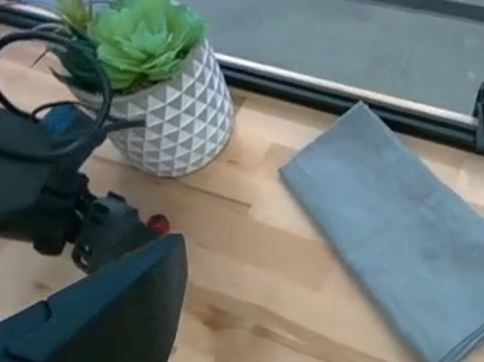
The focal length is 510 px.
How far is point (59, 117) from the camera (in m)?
0.387
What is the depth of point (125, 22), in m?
0.422
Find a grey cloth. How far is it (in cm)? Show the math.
Position in the image: (424, 254)
Endpoints: (355, 277), (455, 193)
Apparent size = √((455 − 355)² + (277 − 193)²) = 131 px
True size ≈ 12.0 cm
Depth = focal length × true size ÷ apparent size = 510 × 12.0 ÷ 131 = 46.7 cm
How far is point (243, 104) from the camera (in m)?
0.567
